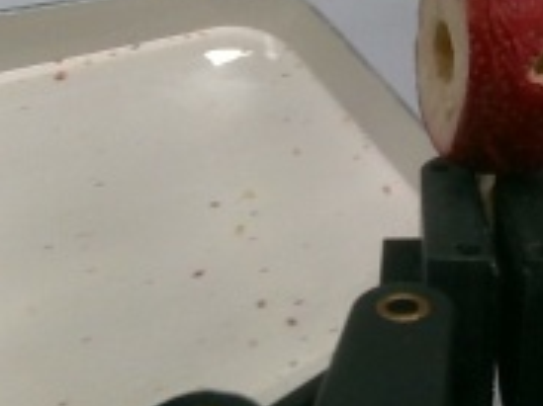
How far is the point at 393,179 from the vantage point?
211 mm

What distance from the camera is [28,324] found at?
0.554 feet

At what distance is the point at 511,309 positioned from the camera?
7.6cm

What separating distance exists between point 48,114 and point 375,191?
0.332ft

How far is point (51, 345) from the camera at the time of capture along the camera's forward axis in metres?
0.17

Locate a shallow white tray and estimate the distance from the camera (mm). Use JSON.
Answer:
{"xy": [81, 7], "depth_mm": 222}

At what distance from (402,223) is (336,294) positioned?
3.5cm

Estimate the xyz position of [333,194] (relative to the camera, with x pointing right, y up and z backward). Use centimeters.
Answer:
(2.0, 0.3, -20.4)

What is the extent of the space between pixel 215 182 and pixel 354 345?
0.14 m

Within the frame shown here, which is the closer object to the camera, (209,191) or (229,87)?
(209,191)

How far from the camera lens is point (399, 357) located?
0.06m

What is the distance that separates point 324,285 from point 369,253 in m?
0.02

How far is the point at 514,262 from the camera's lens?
0.07 metres

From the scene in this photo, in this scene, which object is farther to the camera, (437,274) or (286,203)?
(286,203)

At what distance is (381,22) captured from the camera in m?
0.27

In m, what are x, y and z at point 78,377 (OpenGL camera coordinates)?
(-0.042, -0.040, -0.162)

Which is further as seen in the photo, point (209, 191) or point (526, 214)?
point (209, 191)

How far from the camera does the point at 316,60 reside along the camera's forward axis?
23.7 cm
